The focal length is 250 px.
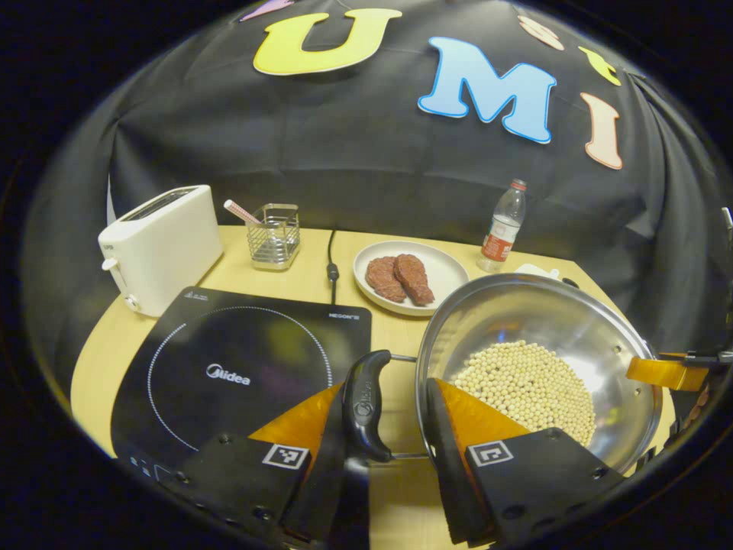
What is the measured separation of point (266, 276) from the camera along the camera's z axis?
44.3 cm

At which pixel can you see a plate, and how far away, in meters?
(449, 263), 0.496 meters

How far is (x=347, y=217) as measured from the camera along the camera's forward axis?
1.972 ft

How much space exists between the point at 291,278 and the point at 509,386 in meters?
0.398

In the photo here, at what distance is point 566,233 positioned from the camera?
571 mm

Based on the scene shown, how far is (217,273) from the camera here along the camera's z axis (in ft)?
1.410

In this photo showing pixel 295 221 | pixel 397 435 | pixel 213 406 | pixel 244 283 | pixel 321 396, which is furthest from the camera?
pixel 295 221

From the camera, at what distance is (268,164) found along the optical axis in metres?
0.499

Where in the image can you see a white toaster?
(159, 244)

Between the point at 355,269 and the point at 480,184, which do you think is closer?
the point at 355,269

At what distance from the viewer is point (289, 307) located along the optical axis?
0.989ft

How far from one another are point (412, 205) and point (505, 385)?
1.675 ft

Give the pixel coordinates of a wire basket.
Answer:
(273, 235)

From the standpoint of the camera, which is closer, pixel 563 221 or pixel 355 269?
pixel 355 269

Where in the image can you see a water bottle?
(504, 228)

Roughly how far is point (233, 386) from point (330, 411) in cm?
14.9

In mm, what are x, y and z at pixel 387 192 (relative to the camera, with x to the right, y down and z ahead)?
(49, -227, 562)

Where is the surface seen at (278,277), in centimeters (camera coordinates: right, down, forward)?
(-16.8, 0.5, 44.2)

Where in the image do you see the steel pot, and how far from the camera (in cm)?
[544, 313], 22.2 cm

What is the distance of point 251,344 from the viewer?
0.241 meters

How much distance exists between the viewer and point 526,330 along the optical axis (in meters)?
0.229

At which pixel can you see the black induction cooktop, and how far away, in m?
[239,367], 0.212 m

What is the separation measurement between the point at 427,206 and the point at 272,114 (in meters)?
0.467
